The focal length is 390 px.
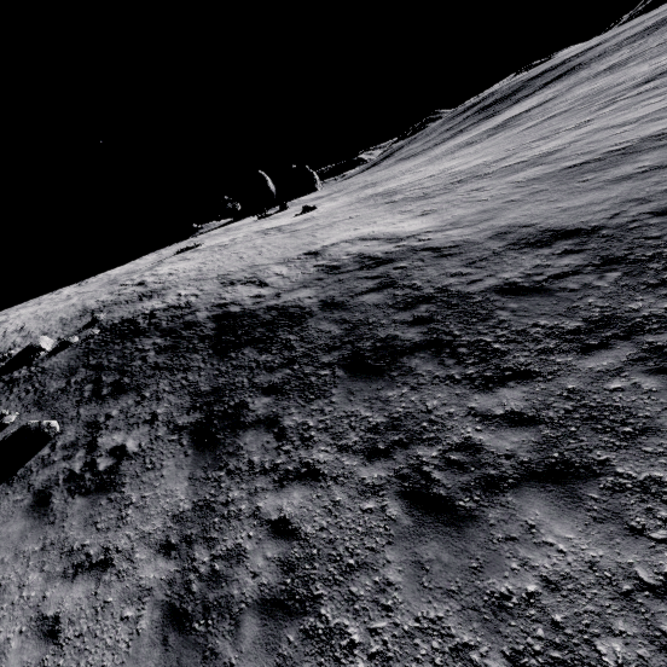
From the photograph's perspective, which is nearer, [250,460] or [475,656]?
[475,656]

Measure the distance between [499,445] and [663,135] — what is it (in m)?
15.1

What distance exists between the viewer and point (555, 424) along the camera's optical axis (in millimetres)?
5617

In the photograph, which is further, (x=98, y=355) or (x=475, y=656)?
(x=98, y=355)

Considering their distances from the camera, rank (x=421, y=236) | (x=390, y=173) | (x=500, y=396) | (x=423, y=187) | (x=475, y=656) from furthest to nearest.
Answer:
(x=390, y=173)
(x=423, y=187)
(x=421, y=236)
(x=500, y=396)
(x=475, y=656)

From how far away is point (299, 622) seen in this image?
477cm

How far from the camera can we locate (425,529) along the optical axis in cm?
514

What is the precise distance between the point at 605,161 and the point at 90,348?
2172 centimetres

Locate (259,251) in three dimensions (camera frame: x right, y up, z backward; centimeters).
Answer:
(-431, 470, -2277)

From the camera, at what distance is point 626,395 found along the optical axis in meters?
5.50

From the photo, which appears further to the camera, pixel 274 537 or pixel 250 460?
pixel 250 460

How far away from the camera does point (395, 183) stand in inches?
1445

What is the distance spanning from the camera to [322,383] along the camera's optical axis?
9205 mm

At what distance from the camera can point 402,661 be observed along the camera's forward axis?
157 inches

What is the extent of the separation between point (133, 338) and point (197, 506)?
36.1ft

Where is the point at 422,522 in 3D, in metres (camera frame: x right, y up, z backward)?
(1.24, -2.64, -5.25)

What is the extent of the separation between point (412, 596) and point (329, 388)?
16.2ft

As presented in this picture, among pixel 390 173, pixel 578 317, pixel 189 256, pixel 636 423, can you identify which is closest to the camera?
pixel 636 423

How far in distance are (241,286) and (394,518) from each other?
1413cm

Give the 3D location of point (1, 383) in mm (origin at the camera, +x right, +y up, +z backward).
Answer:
(-13963, -2138, -16331)

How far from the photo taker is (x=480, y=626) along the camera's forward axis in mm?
3960

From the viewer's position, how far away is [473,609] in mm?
4120

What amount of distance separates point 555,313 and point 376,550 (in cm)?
584
